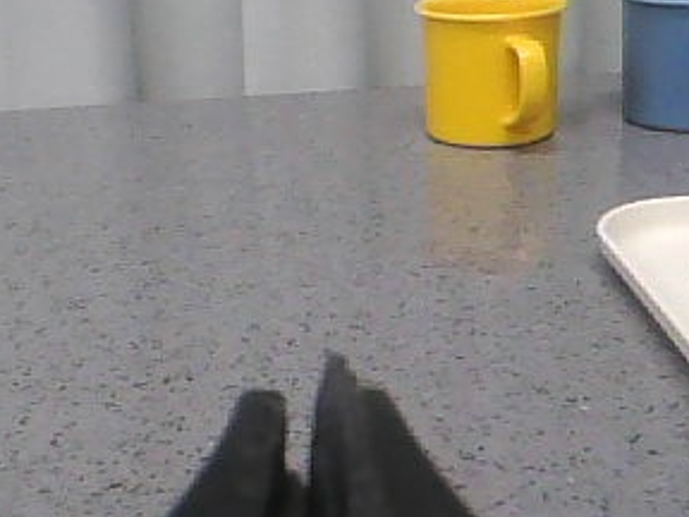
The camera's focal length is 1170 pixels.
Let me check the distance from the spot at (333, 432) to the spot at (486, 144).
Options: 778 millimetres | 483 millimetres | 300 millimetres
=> 483 millimetres
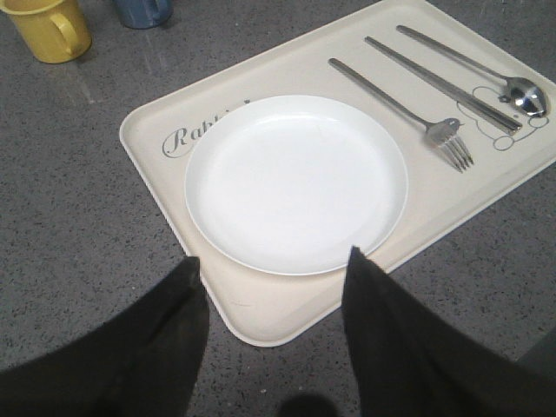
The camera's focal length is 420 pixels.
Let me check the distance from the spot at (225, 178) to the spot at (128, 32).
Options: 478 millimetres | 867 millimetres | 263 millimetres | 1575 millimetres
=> 263 millimetres
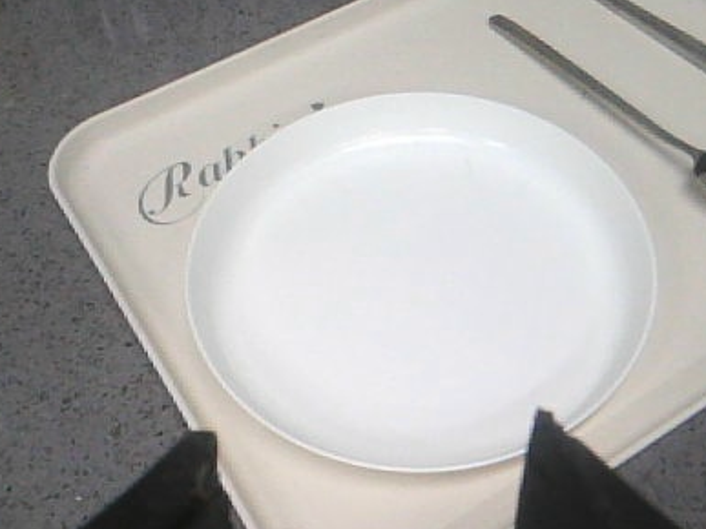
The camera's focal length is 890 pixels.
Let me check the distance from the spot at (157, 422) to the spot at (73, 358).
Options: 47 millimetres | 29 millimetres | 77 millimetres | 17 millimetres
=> 47 millimetres
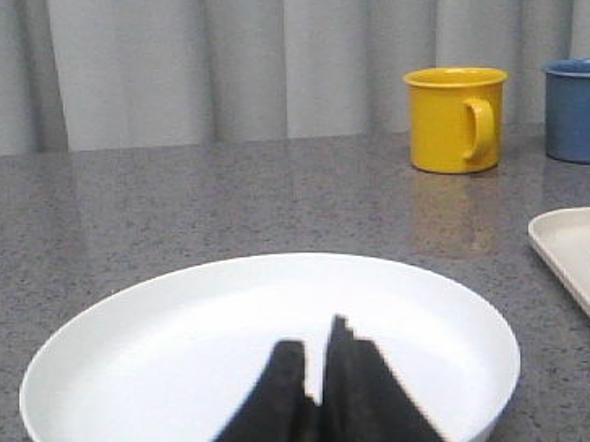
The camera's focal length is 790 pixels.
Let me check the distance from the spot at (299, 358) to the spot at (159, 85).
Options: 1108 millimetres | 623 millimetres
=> 623 millimetres
